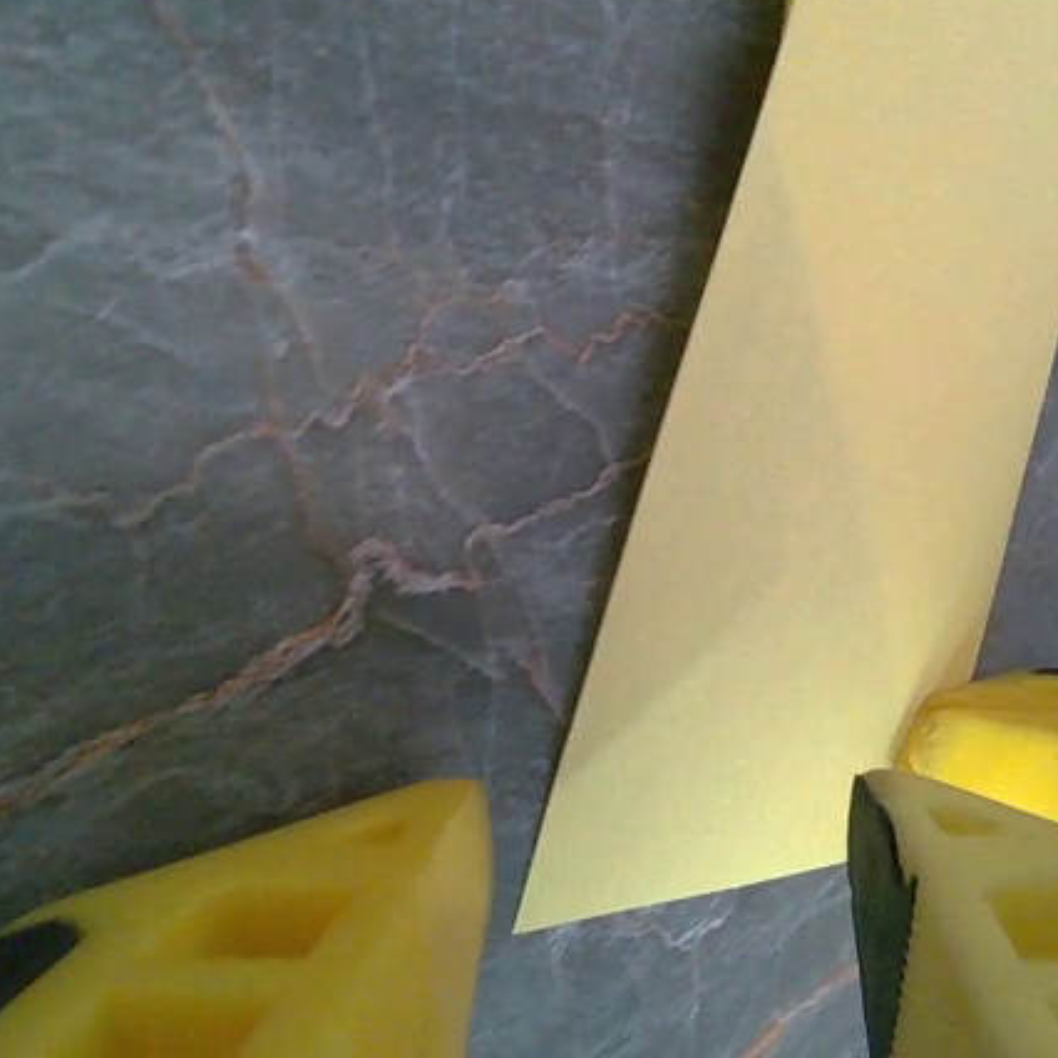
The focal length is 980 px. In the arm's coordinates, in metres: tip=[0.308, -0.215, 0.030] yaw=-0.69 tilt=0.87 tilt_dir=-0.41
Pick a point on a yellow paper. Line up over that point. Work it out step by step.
Yellow paper: at (810, 562)
Spot straight below the gripper: (542, 759)
Offset right in the picture: about 0.047 m
Offset up in the picture: about 0.010 m
Picture right, in the arm's axes = (cos(yaw), sin(yaw)) = (cos(-0.69), sin(-0.69)) = (0.771, -0.637)
Picture up, in the arm's axes = (-sin(yaw), cos(yaw)) = (0.637, 0.771)
Move = offset right * picture right + offset up * picture up = 0.047 * (0.771, -0.637) + 0.010 * (0.637, 0.771) = (0.043, -0.022) m
New position = tip + move = (0.308, -0.215) + (0.043, -0.022) = (0.351, -0.237) m
Distance to move = sqrt(0.043^2 + (-0.022)^2) = 0.048 m
Already lined up (within 0.02 m)? 0.048 >= 0.02, so no
